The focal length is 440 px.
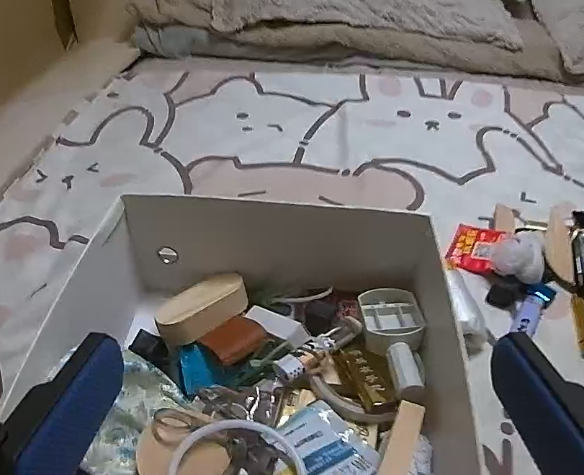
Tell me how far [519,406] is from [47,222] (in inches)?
20.85

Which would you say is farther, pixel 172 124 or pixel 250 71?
pixel 250 71

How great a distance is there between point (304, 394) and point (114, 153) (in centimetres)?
46.9

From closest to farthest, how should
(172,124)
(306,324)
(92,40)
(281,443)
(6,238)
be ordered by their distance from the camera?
(281,443) → (306,324) → (6,238) → (172,124) → (92,40)

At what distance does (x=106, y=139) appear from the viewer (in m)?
0.63

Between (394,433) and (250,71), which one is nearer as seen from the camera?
(394,433)

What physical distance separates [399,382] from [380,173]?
0.35 meters

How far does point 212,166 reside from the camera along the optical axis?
592 millimetres

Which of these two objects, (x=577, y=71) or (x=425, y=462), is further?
(x=577, y=71)

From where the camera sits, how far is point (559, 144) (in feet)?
2.00

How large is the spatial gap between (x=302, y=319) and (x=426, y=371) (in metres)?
0.11

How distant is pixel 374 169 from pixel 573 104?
1.529 feet

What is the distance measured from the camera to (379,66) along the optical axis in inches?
32.40

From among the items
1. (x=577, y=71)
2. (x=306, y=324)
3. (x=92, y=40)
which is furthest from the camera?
(x=92, y=40)

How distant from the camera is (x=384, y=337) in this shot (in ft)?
1.05

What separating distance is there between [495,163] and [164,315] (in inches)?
19.29

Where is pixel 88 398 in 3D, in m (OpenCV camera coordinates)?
(-0.047, 0.038, 0.090)

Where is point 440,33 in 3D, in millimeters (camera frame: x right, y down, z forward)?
(308, -420, 810)

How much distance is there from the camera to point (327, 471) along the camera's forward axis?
24.4cm

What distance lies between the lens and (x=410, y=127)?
663mm

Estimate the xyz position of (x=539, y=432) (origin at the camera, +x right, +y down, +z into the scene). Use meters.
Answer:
(0.054, 0.044, 0.080)

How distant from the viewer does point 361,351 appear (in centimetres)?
33.1

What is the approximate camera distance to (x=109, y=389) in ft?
0.33
